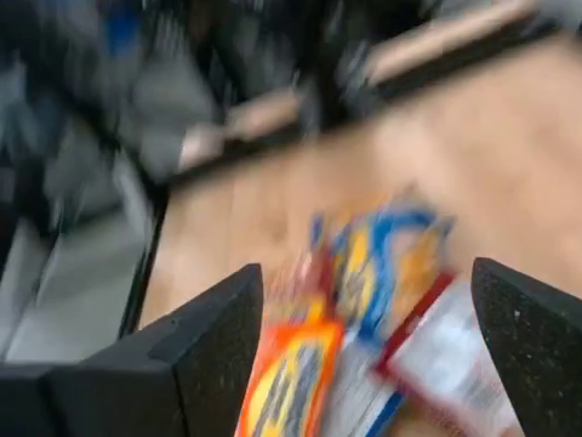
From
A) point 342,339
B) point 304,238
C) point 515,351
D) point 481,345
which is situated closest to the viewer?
point 515,351

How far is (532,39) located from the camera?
58.9 centimetres

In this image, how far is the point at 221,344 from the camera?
0.251 ft

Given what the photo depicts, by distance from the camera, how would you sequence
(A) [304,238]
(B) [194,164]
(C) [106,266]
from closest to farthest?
(A) [304,238]
(C) [106,266]
(B) [194,164]

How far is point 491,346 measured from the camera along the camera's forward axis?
0.09m

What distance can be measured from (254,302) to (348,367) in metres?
0.26

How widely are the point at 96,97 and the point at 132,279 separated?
1.002ft

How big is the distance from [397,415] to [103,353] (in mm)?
318

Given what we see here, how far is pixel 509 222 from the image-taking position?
1.290 feet

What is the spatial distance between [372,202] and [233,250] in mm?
203

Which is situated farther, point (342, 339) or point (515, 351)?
point (342, 339)

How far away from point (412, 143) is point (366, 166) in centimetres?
7.3

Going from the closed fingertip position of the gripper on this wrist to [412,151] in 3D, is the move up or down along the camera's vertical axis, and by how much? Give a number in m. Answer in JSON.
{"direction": "up", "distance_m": 0.113}

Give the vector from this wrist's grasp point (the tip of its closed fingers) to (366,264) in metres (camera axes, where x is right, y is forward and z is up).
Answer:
(0.059, 0.298, -0.028)

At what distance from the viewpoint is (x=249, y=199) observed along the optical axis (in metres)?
0.62

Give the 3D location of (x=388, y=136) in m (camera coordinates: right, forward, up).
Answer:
(0.147, 0.580, 0.123)

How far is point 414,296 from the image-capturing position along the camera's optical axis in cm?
35.4

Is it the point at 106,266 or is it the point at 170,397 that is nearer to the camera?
the point at 170,397

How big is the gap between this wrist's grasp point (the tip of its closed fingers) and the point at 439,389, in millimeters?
225

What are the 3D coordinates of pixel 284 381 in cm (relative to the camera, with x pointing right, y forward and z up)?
(-0.5, 31.0, -12.8)

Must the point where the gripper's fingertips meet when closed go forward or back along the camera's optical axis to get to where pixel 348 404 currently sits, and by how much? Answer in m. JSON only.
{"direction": "forward", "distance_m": 0.202}

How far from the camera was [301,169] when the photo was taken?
615 mm

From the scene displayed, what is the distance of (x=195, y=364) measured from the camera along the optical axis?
0.07 meters

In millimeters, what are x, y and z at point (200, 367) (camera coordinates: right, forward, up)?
(-15, 68, -25)

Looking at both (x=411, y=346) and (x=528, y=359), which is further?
(x=411, y=346)

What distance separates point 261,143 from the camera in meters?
0.71

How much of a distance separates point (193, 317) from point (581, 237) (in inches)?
15.89
